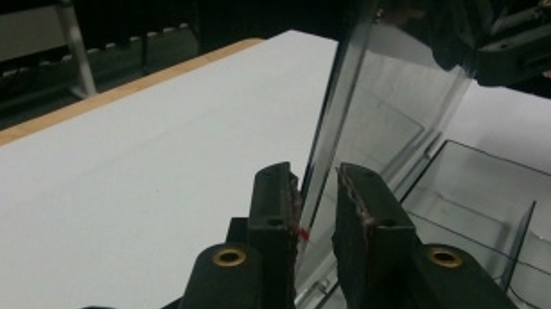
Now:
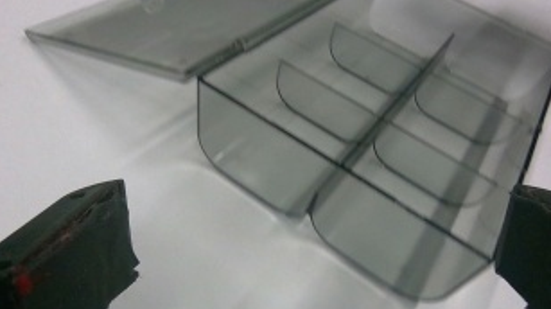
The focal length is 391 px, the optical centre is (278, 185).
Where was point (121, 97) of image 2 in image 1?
out of view
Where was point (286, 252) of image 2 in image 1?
out of view
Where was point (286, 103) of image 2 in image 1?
out of view
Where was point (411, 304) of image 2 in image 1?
out of view
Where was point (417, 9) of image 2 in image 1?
[488, 178]
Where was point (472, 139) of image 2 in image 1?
out of view
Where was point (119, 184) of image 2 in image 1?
on the gripper
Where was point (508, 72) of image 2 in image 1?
out of view
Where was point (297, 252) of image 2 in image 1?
out of view
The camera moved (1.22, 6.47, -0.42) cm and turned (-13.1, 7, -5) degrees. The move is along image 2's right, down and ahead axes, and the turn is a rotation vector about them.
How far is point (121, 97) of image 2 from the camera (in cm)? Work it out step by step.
In image 1: out of view, so can't triangulate
Estimated depth ≈ 20.0 cm
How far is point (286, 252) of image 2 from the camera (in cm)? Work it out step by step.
In image 1: out of view, so can't triangulate
Estimated depth ≈ 16.2 cm
